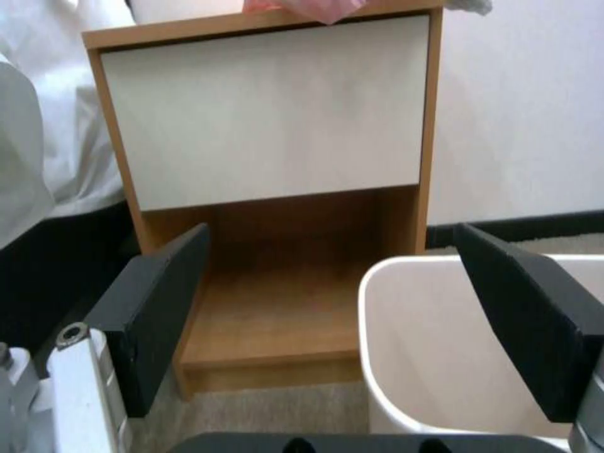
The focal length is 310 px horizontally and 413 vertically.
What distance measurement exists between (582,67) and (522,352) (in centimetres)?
81.5

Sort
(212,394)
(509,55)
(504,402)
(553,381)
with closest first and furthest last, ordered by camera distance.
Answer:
(553,381), (504,402), (212,394), (509,55)

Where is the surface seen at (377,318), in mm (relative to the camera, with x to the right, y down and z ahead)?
(65, 60, 266)

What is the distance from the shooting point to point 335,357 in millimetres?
519

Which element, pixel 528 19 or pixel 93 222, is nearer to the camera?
pixel 93 222

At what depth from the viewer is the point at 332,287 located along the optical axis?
624 mm

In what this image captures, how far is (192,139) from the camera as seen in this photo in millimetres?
374

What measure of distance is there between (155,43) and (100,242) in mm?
267

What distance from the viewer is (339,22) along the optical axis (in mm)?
323

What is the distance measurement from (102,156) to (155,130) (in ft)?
0.450

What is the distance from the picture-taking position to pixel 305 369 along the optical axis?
1.761 feet

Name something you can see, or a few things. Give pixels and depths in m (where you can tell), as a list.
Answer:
- trash can (428, 352): 0.292 m
- garbage bag (314, 7)
- table (271, 107): 0.357 m

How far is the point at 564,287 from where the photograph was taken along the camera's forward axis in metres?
0.079

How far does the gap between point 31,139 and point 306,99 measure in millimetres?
250

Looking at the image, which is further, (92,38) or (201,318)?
(201,318)

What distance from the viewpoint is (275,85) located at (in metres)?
0.348

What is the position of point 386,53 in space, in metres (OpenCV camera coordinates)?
(0.091, -0.141, 0.334)

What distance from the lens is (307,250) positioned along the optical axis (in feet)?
2.373
